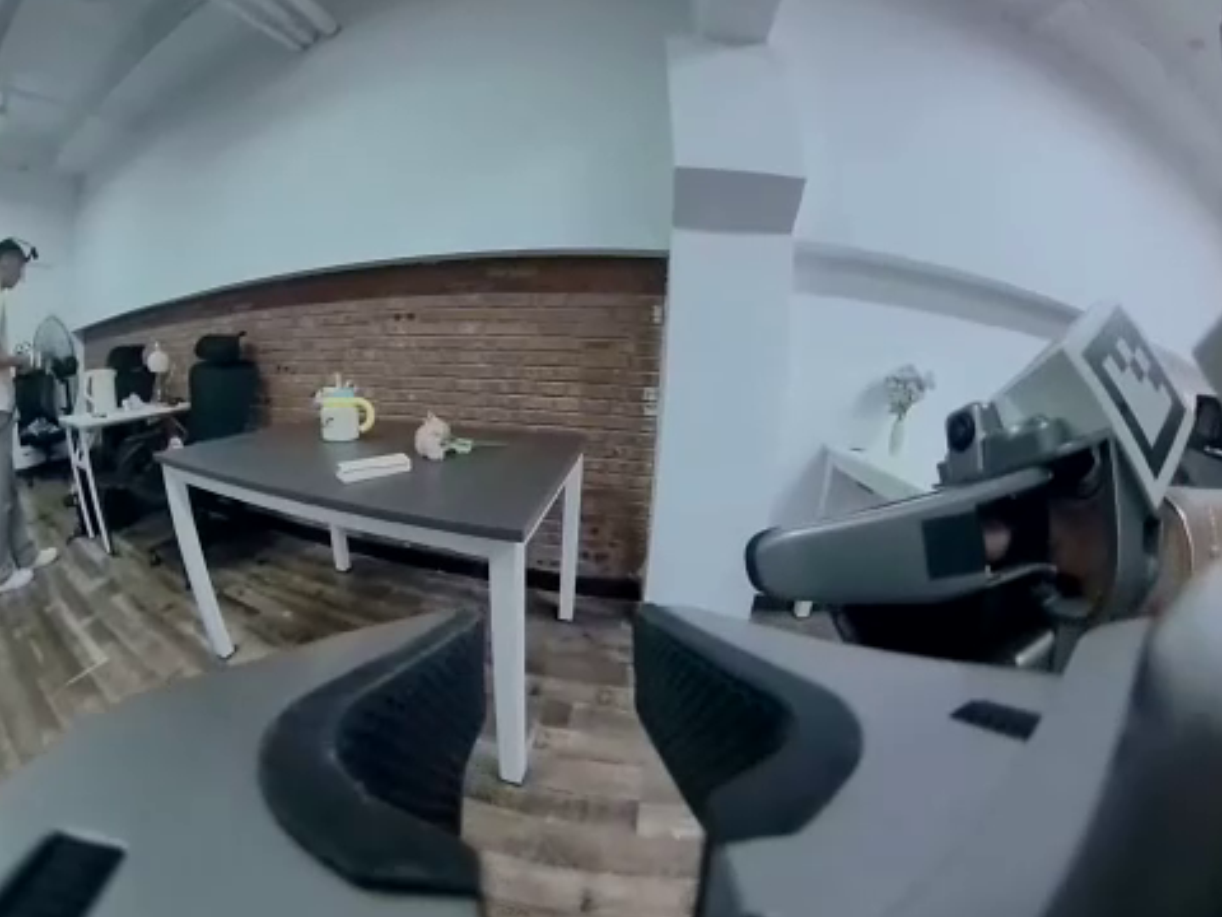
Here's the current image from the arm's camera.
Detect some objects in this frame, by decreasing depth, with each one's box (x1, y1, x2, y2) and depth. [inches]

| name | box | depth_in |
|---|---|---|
| black office chair | [143, 334, 260, 563] | 64.2 |
| yellow and white kettle | [313, 374, 377, 443] | 44.1 |
| beige round toy | [415, 413, 451, 461] | 38.0 |
| white desk | [794, 443, 937, 619] | 37.5 |
| white desk | [158, 423, 583, 785] | 27.7 |

